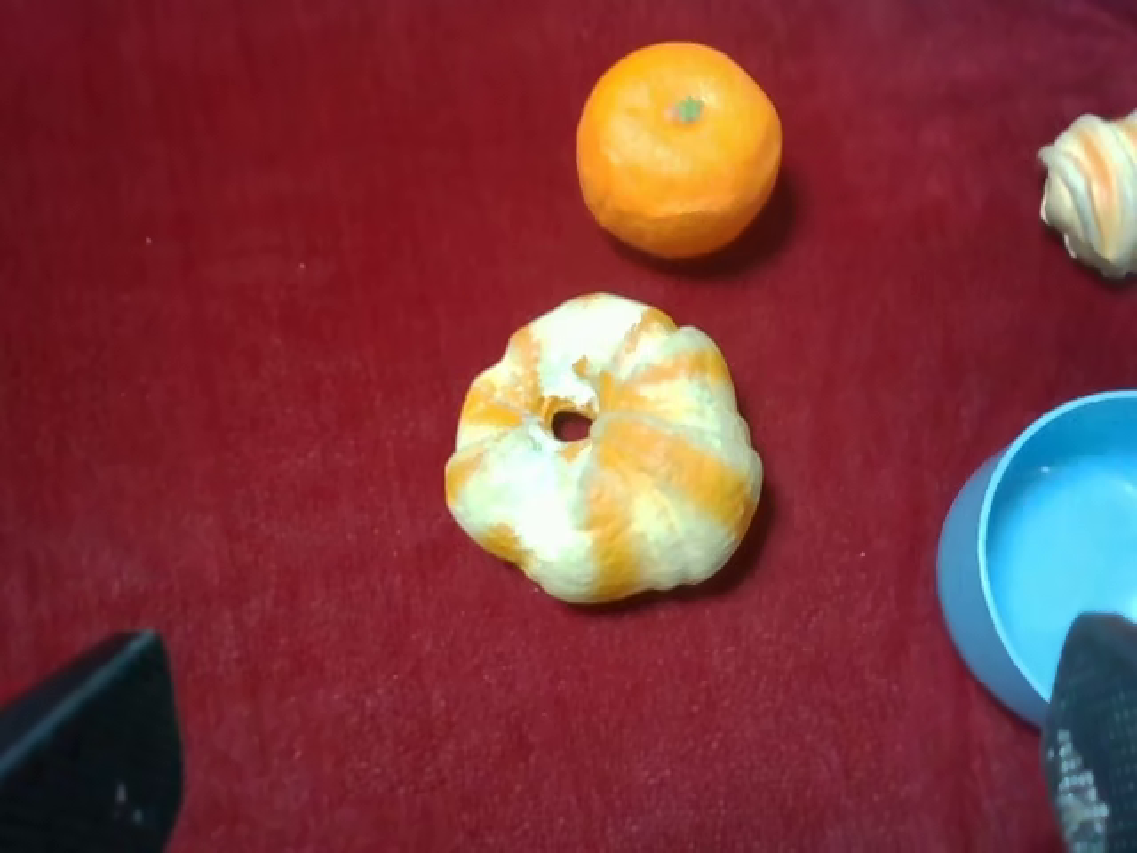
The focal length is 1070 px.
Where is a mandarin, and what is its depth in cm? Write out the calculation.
Position in the image: (677, 132)
Edges: (678, 43), (678, 258)
Size in pixels = 258 - 43 = 215 px
Real size: about 7.4 cm
Depth = focal length * real size / size in pixels = 1070 * 7.4 / 215 = 36.8 cm
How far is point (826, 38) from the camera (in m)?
0.445
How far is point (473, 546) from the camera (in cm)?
37.8
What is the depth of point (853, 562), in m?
0.385
